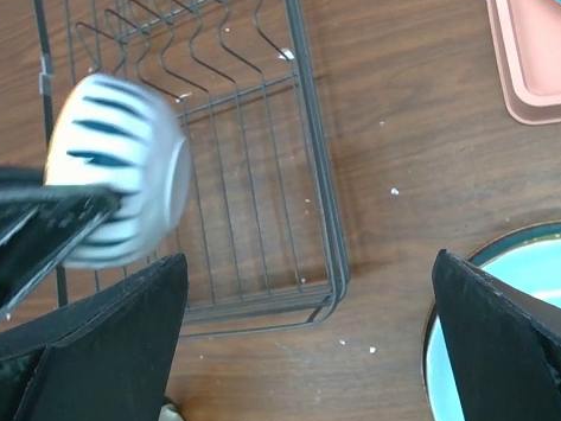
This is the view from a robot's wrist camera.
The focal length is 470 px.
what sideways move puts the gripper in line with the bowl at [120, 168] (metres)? 0.093 metres to the left
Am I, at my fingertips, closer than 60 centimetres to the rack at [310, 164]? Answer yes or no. yes
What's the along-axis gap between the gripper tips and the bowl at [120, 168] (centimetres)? about 7.7 centimetres
